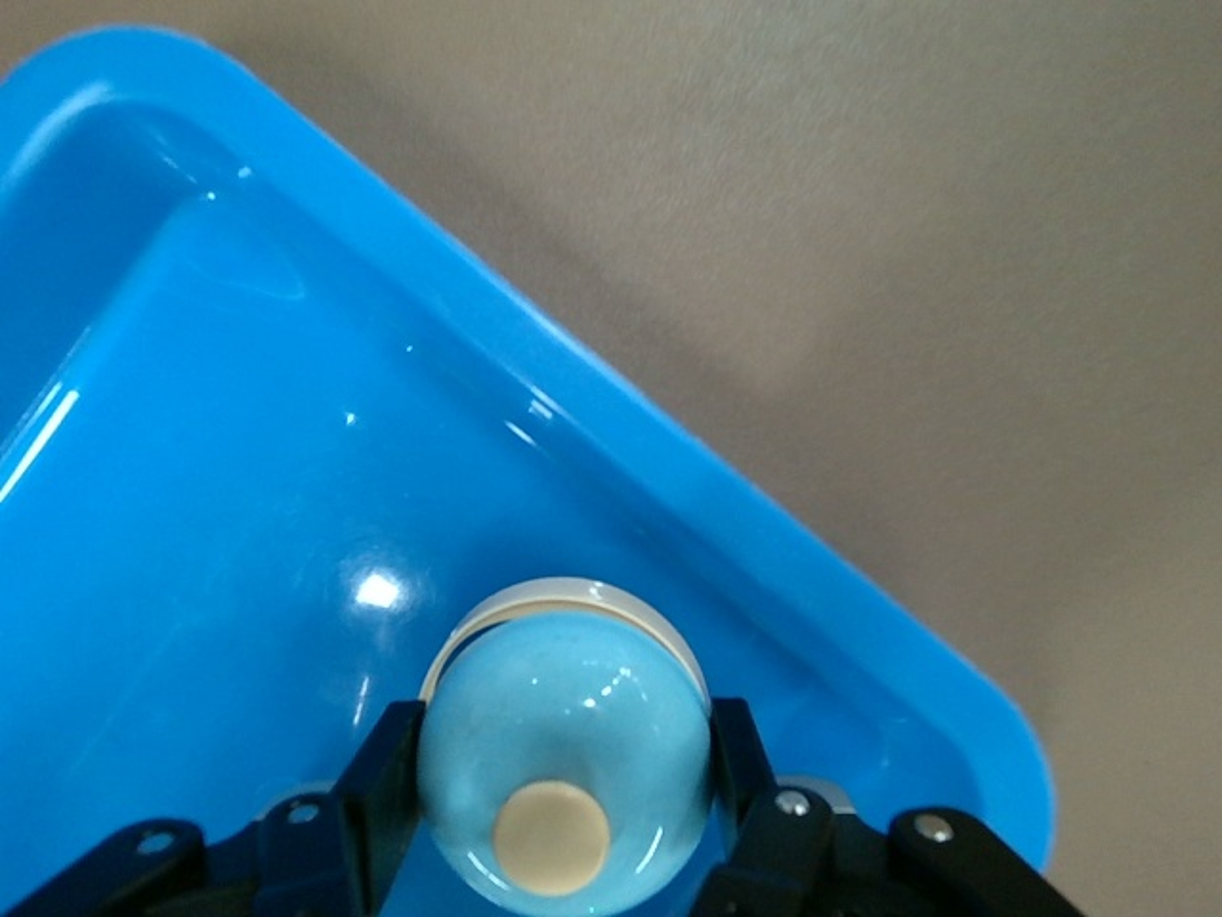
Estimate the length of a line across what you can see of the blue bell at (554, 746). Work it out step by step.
Physical size ≈ 5.4 cm
Opposite edges: (419, 746), (711, 746)
Apparent size = 711 - 419 = 292 px
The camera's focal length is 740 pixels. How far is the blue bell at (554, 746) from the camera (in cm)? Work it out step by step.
Depth = focal length · physical size / apparent size = 740 · 5.4 / 292 = 13.7 cm
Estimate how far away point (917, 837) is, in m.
0.102
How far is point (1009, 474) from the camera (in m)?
0.177
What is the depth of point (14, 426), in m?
0.176
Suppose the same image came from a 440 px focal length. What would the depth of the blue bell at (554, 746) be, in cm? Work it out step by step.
Depth = focal length · physical size / apparent size = 440 · 5.4 / 292 = 8.1 cm
